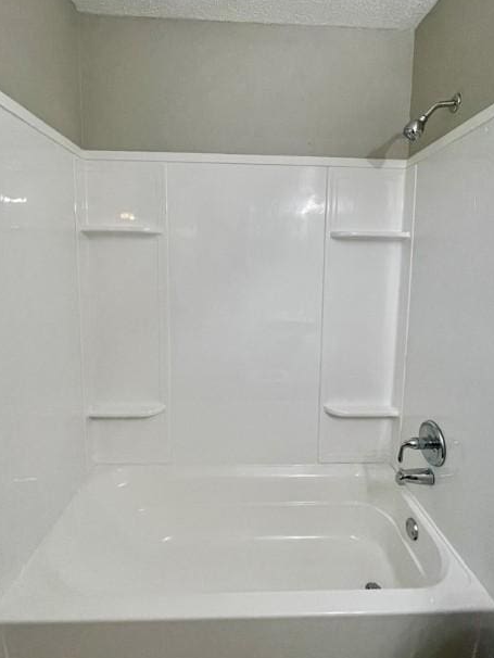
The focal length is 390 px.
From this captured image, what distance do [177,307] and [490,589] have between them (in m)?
1.41

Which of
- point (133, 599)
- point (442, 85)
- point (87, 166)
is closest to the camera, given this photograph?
point (133, 599)

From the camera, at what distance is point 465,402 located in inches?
48.4

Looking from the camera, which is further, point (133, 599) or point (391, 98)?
point (391, 98)

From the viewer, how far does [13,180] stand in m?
1.08

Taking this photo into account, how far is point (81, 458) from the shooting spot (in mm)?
1705

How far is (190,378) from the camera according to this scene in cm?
176

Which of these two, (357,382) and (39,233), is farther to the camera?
(357,382)

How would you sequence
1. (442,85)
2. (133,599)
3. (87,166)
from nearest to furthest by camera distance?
(133,599), (442,85), (87,166)

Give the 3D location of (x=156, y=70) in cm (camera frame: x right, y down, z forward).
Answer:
(-37, -108, 154)

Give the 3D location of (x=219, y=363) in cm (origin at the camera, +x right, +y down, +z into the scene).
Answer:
(-12, 15, 176)

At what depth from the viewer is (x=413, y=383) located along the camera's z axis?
162cm

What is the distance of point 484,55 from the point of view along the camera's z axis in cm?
109

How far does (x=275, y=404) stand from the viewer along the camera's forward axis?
1.80 meters

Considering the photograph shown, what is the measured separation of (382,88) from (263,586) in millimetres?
2119

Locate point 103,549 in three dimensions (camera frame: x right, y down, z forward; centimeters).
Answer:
(-56, 86, 160)

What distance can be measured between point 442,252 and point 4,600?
67.7 inches

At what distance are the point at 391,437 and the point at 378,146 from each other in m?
1.32

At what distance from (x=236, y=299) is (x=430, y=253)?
0.81 meters

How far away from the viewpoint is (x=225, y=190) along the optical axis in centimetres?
162

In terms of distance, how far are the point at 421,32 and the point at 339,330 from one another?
129 centimetres

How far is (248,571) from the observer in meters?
1.66
